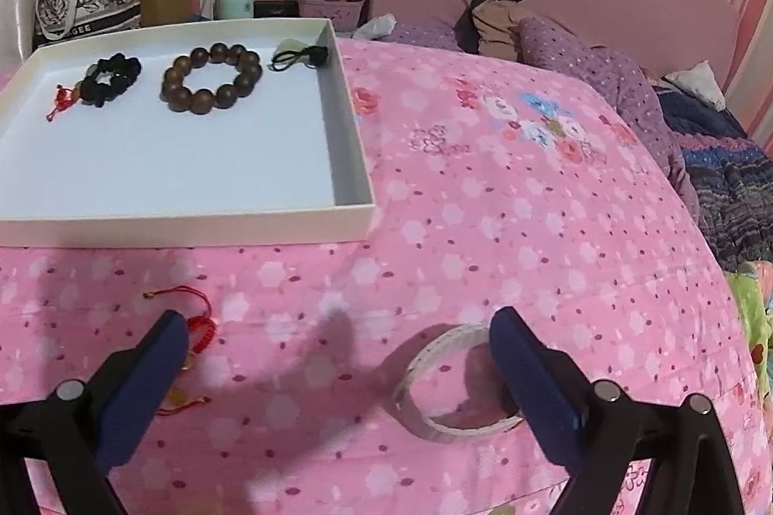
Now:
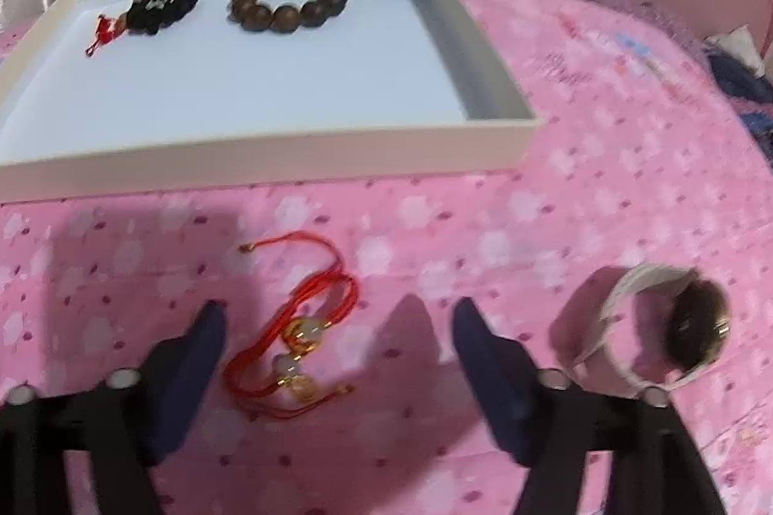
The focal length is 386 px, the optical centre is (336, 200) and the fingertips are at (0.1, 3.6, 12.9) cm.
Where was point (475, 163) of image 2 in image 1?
[326, 237]
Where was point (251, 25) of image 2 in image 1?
[175, 105]
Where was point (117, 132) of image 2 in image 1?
[66, 196]
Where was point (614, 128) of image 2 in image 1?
[480, 197]
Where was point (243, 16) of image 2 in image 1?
[169, 96]
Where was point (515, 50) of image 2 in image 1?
[397, 125]
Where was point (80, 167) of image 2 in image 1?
[38, 227]
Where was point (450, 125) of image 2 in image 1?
[301, 210]
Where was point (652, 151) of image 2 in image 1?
[518, 217]
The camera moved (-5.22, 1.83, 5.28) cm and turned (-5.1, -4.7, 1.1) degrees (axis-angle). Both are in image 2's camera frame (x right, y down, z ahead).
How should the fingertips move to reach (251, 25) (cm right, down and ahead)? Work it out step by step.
In image 1: (175, 105)
Lens distortion: too large to triangulate
Estimated depth ≈ 23.8 cm
Right of the camera ≈ -5.7 cm
Down from the camera ≈ -11.9 cm
From the fingertips = (right, down, depth) − fingertips = (-5.7, -11.9, 23.8) − (0.1, 3.6, 12.9) = (-5.8, -15.5, 10.9) cm
Between the fingers? no
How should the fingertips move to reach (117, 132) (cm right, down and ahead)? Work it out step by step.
In image 1: (66, 196)
Lens distortion: too large to triangulate
Estimated depth ≈ 19.1 cm
Right of the camera ≈ -12.4 cm
Down from the camera ≈ -3.9 cm
From the fingertips = (right, down, depth) − fingertips = (-12.4, -3.9, 19.1) − (0.1, 3.6, 12.9) = (-12.5, -7.5, 6.2) cm
Between the fingers? no
